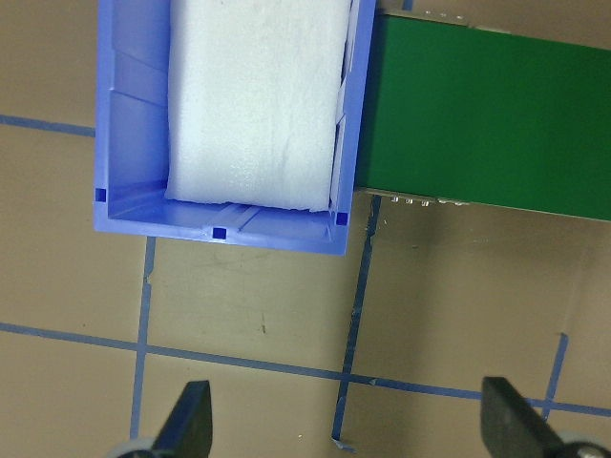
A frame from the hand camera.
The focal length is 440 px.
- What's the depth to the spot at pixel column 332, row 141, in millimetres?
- 436 millimetres
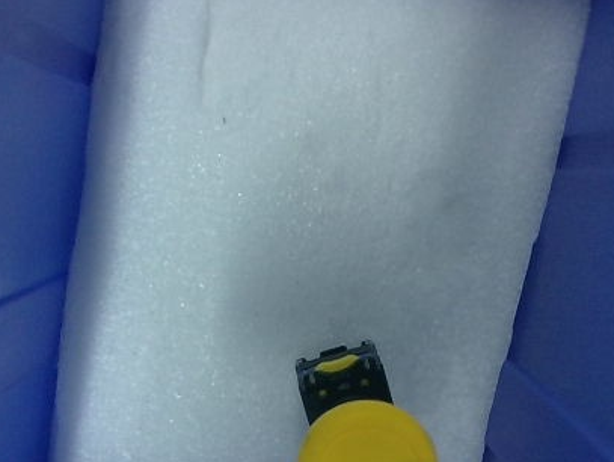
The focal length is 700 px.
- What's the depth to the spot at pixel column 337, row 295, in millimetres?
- 261 millimetres
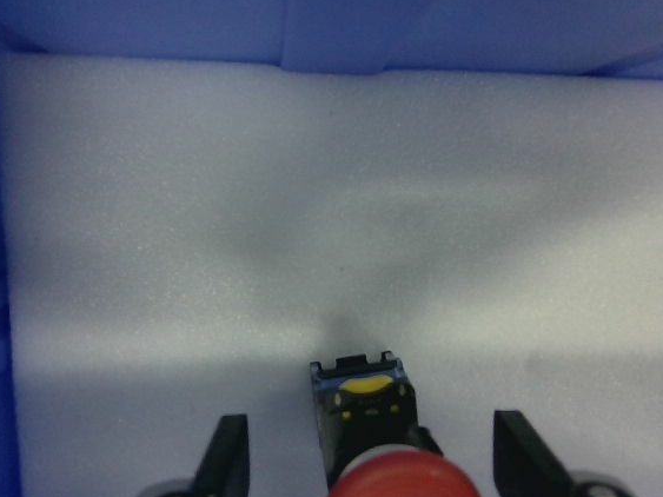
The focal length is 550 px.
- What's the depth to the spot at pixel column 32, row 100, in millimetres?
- 175 millimetres
